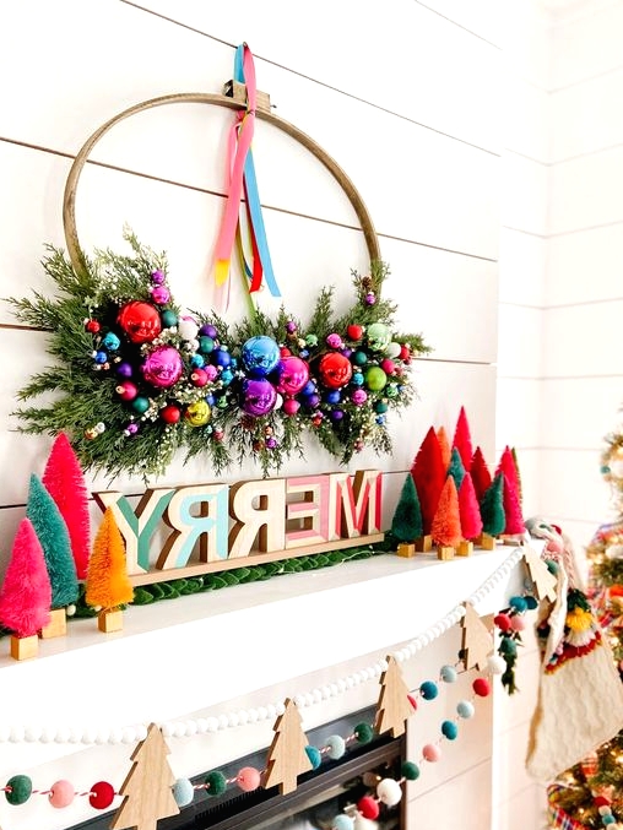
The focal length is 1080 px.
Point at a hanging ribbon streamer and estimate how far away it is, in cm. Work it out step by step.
Position in the image: (249, 188)
Endpoints: (242, 45), (249, 291)
Size in the image = √((249 - 242)² + (291 - 45)²) = 246 px
Physical size ≈ 40.8 cm
Distance = focal length × physical size / size in the image = 1080 × 40.8 / 246 = 179.1 cm
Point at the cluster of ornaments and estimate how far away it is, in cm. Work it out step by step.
Position in the image: (242, 373)
Endpoints: (95, 361), (406, 383)
Size in the image = √((406 - 95)² + (383 - 361)²) = 312 px
Physical size ≈ 49.7 cm
Distance = focal length × physical size / size in the image = 1080 × 49.7 / 312 = 172.0 cm
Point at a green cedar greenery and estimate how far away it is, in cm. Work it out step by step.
Position in the image: (158, 437)
Endpoints: (33, 374), (412, 396)
Size in the image = √((412 - 33)² + (396 - 374)²) = 380 px
Physical size ≈ 56.8 cm
Distance = focal length × physical size / size in the image = 1080 × 56.8 / 380 = 161.4 cm
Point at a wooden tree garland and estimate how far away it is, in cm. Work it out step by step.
Position in the image: (287, 752)
Endpoints: (281, 793), (293, 701)
Size in the image = √((293 - 281)² + (793 - 701)²) = 93 px
Physical size ≈ 13.7 cm
Distance = focal length × physical size / size in the image = 1080 × 13.7 / 93 = 159.1 cm
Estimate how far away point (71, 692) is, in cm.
143.7
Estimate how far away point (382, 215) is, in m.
2.077
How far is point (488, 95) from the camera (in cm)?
234.8
